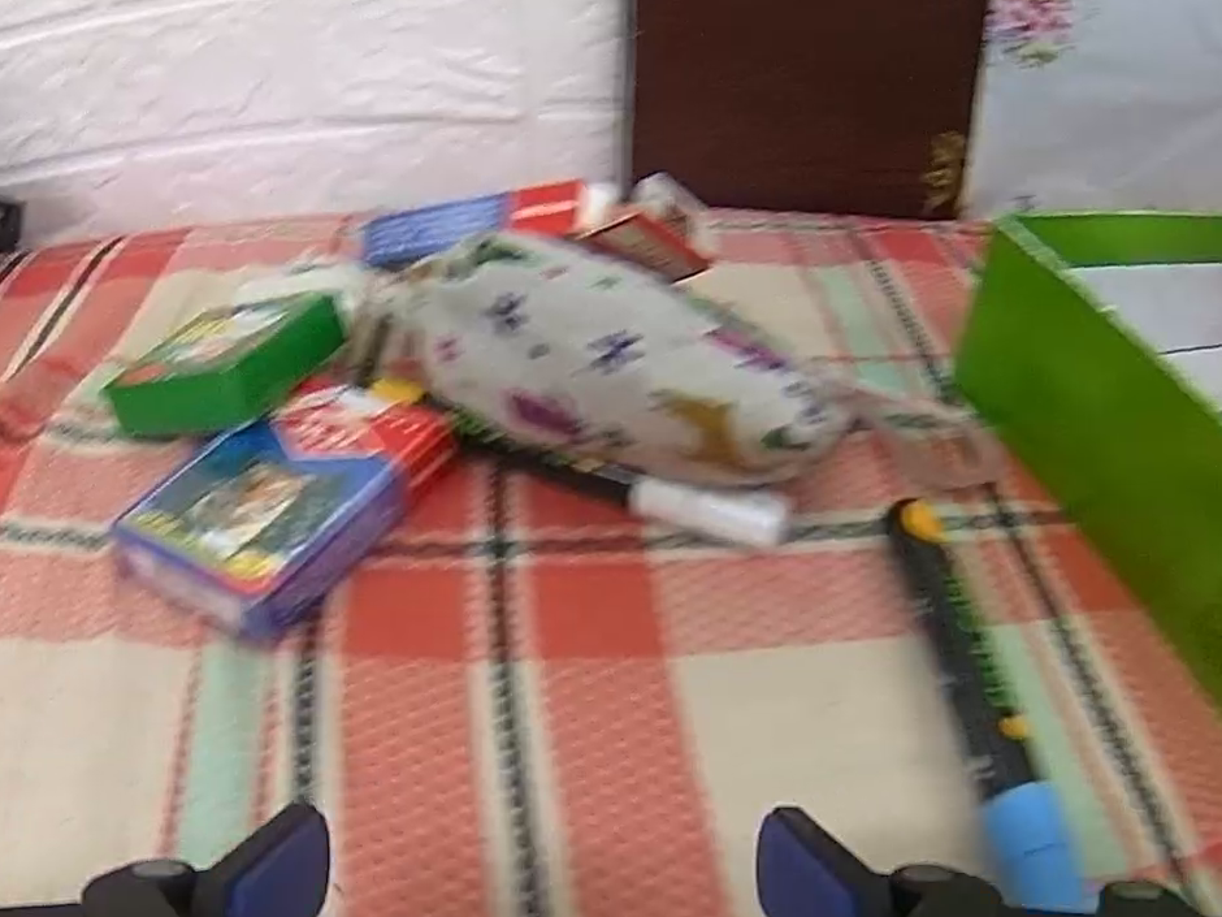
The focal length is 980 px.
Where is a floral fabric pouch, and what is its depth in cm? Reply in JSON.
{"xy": [618, 370], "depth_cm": 23.2}
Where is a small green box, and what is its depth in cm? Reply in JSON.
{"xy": [234, 357], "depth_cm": 27.3}
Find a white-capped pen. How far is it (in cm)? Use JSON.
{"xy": [696, 506], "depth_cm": 26.0}
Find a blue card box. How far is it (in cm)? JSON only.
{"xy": [267, 513], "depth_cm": 25.4}
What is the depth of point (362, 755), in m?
0.222
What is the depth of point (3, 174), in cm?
41.8
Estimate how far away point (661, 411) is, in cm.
22.9
